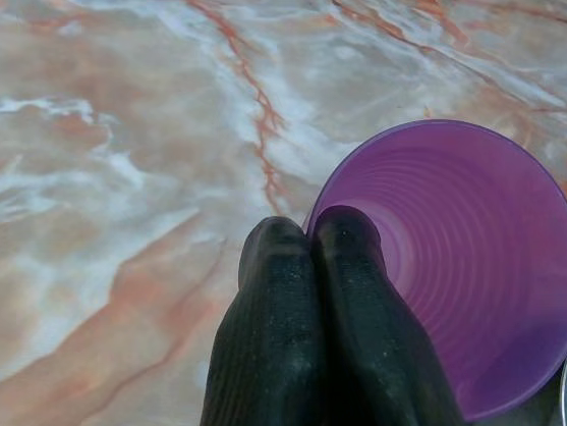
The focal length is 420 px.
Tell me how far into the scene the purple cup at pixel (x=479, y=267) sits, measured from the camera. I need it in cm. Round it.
14

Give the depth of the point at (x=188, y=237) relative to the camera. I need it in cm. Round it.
22

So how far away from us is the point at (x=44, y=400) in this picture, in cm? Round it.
16

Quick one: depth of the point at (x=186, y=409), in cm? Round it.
17

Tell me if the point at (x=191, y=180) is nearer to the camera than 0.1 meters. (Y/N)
N.

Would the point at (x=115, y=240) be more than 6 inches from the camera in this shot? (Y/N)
Y.

